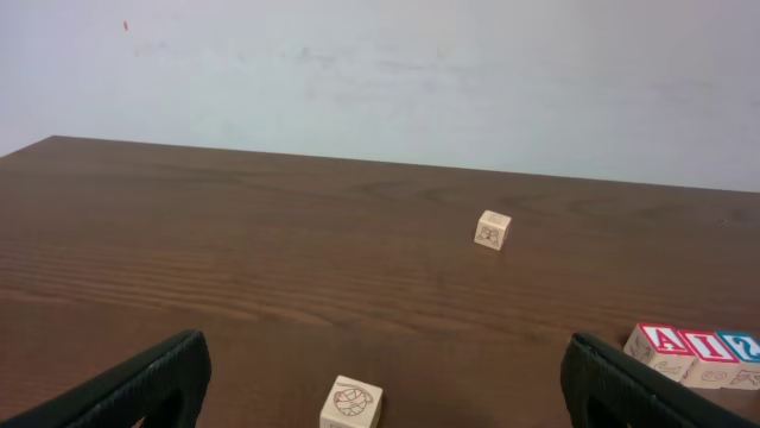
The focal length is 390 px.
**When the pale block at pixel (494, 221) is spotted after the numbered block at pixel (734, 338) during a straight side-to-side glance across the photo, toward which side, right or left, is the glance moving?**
left

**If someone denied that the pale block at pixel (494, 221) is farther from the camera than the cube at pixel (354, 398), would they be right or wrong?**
wrong

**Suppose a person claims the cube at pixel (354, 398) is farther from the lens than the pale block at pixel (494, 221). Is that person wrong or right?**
wrong

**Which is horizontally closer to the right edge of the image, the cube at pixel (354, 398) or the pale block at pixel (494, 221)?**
the pale block

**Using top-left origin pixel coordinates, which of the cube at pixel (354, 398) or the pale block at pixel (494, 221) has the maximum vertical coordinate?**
the cube

